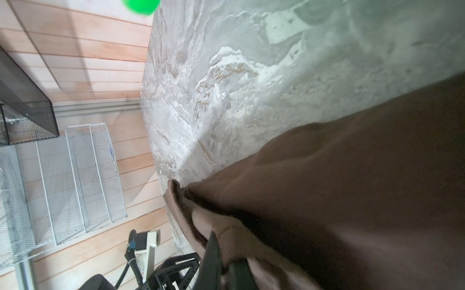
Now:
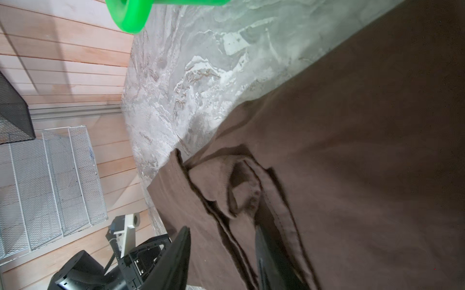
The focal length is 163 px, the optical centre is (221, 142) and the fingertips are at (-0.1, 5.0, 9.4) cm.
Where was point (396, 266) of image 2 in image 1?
out of view
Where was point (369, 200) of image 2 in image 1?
out of view
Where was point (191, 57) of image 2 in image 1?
[218, 49]
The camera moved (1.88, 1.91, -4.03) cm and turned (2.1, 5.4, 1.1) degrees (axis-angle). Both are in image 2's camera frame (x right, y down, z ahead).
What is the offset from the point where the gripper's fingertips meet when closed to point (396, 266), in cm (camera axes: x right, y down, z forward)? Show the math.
Same point in image 1: out of view, so can't triangulate
Depth by eye: about 9.6 cm
Right of the camera: about 10.3 cm
Down from the camera: about 6.8 cm
Offset = (right, down, depth) - fingertips = (10.3, 6.8, 9.6) - (-0.1, 5.0, 9.4) = (10.4, 1.8, 0.2) cm
Between the fingers? no
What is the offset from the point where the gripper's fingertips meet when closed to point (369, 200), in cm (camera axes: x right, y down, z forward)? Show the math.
Same point in image 1: out of view, so can't triangulate
Depth by eye: about 9.7 cm
Right of the camera: about 8.9 cm
Down from the camera: about 3.2 cm
Offset = (right, down, depth) - fingertips = (8.9, 3.2, 9.7) - (-0.1, 5.0, 9.4) = (9.0, -1.8, 0.3) cm
Between the fingers? no
